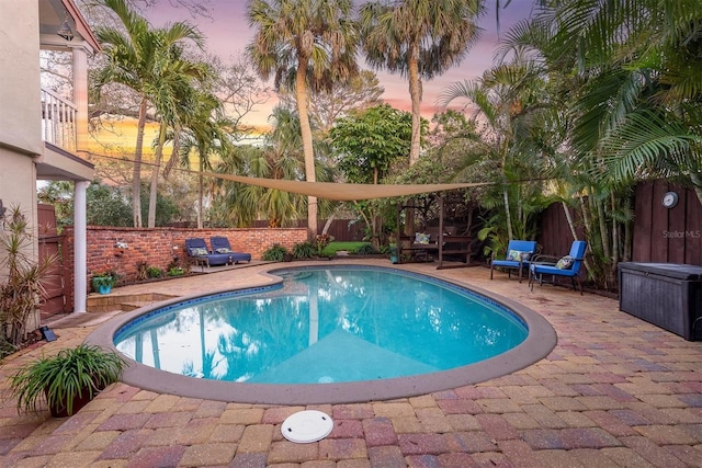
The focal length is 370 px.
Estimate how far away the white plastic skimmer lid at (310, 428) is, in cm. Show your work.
Edge pixels: (280, 426), (333, 426)
Physical size: about 29.4 cm
Apparent size = 333 - 280 = 53 px
Depth = focal length * physical size / apparent size = 370 * 29.4 / 53 = 205.2 cm
